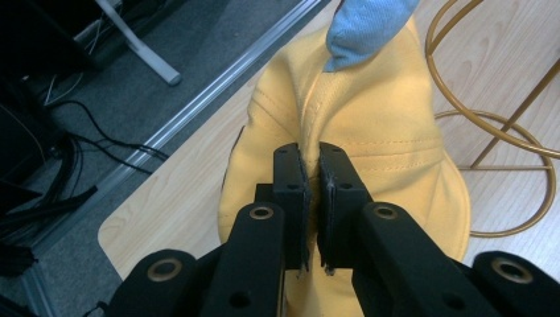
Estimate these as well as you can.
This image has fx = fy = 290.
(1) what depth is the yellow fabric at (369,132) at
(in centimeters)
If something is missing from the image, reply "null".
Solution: 13.4
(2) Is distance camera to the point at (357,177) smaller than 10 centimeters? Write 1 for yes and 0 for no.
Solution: 1
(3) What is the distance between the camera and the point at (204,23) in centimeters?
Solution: 150.1
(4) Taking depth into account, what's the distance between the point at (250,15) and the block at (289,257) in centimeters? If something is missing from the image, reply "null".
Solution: null
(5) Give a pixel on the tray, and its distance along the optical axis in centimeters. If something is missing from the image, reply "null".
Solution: null
